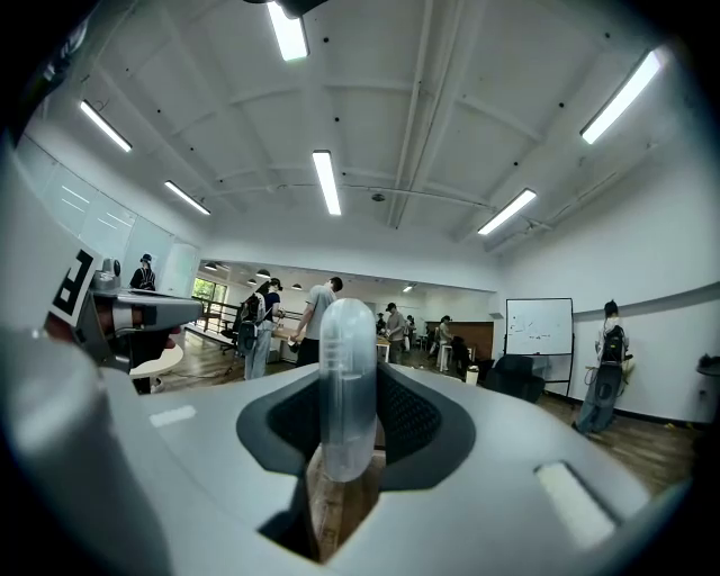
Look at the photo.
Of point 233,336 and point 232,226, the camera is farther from point 232,226.
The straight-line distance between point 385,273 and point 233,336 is 11.0 feet.
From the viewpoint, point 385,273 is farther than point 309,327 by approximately 5.9 feet.
